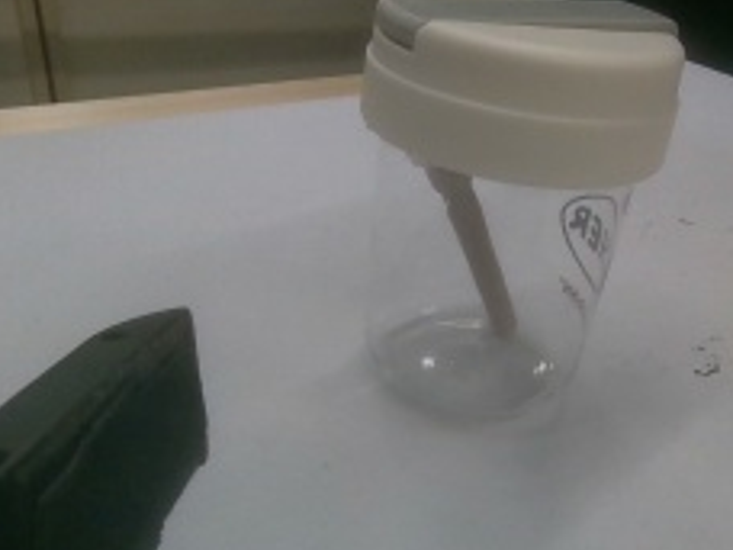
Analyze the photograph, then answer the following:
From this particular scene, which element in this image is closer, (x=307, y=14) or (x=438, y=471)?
(x=438, y=471)

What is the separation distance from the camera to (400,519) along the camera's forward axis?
18.4 centimetres

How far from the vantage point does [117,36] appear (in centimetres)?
143.8

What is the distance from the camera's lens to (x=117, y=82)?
1.480 m

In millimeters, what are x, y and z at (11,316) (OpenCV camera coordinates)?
(-118, 14, 247)

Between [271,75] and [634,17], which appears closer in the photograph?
[634,17]

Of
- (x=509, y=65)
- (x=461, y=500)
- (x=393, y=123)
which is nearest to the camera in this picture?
(x=509, y=65)

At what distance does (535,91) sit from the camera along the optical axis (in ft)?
0.484

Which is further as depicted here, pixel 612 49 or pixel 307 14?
pixel 307 14

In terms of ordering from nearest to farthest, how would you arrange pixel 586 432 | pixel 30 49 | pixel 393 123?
pixel 393 123
pixel 586 432
pixel 30 49

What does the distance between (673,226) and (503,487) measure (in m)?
0.211

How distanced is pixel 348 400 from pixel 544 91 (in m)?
0.117

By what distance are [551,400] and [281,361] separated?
90 mm

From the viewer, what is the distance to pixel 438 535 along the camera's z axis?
180mm

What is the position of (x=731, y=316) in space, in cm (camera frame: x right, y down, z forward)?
(15.4, 1.8, 27.8)

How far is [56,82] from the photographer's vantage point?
4.656 feet

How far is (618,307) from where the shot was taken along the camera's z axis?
0.278m

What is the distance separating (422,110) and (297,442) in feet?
0.339

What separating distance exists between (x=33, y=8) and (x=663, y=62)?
4.672 feet

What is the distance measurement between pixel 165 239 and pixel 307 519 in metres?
0.154

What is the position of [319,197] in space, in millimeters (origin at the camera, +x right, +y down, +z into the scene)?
(-21, -37, 341)

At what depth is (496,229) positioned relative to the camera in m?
0.170

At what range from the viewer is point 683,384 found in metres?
0.238
